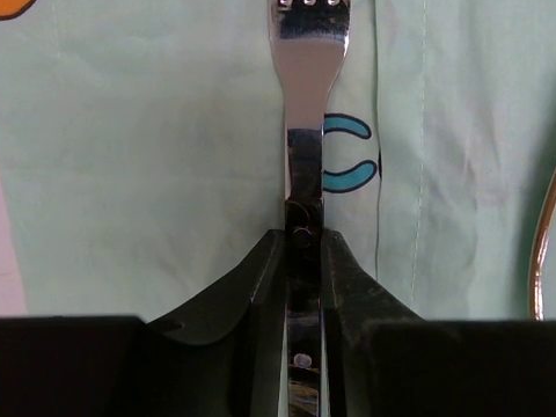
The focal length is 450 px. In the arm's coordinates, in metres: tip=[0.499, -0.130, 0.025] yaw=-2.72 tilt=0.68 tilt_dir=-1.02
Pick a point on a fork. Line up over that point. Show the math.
Fork: at (308, 27)
Spot straight below the gripper: (302, 238)
Error right in the picture ≈ 0.004 m
Error up in the picture ≈ 0.065 m
Picture right, in the arm's axes = (cos(yaw), sin(yaw)) = (cos(-2.72), sin(-2.72)) = (-0.912, -0.409)
Picture up, in the arm's axes = (-sin(yaw), cos(yaw)) = (0.409, -0.912)
Move = error right × picture right + error up × picture up = 0.004 × (-0.912, -0.409) + 0.065 × (0.409, -0.912) = (0.023, -0.061) m
New position = tip + move = (0.499, -0.130) + (0.023, -0.061) = (0.522, -0.191) m
Length of the move = √(0.023² + (-0.061)²) = 0.065 m
Already lined up (within 0.02 m)? 0.065 ≥ 0.02, so no
